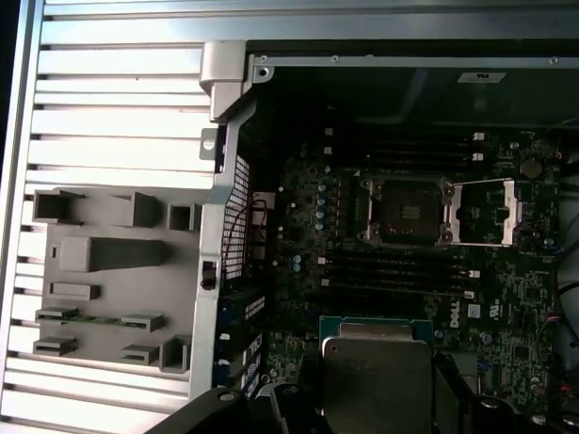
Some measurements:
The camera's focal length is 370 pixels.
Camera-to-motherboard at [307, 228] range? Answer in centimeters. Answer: 39.7
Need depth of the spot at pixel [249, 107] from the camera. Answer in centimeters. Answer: 27.9
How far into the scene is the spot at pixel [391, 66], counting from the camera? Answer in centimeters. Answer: 25.2
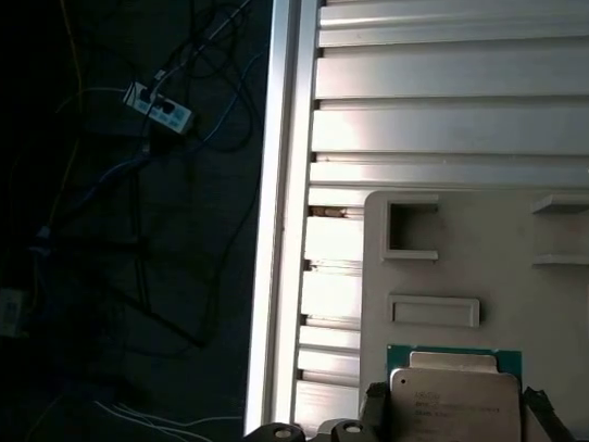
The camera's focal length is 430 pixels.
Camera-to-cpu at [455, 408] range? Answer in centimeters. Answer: 13.2
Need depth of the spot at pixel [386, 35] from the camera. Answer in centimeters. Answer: 28.8
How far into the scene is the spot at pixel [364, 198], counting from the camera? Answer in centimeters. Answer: 28.2
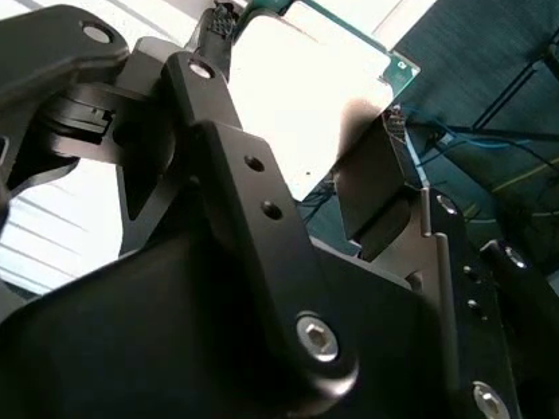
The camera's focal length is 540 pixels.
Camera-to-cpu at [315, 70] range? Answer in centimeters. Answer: 14.7
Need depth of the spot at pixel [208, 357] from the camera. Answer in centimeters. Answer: 6.8
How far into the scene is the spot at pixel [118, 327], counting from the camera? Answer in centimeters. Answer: 6.5
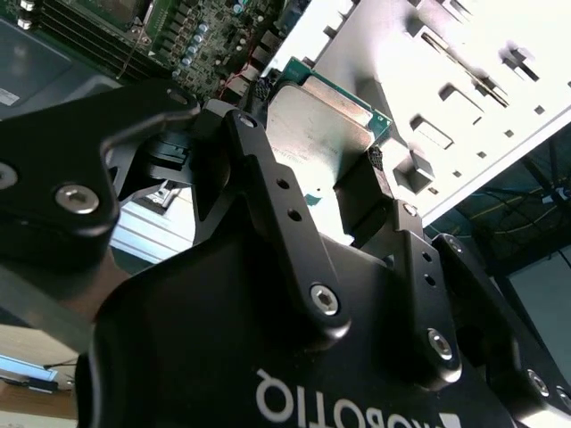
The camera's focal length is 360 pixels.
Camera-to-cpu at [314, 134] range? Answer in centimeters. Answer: 14.9
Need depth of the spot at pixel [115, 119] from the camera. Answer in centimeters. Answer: 8.6
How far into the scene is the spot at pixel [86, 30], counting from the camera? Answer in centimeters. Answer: 36.6
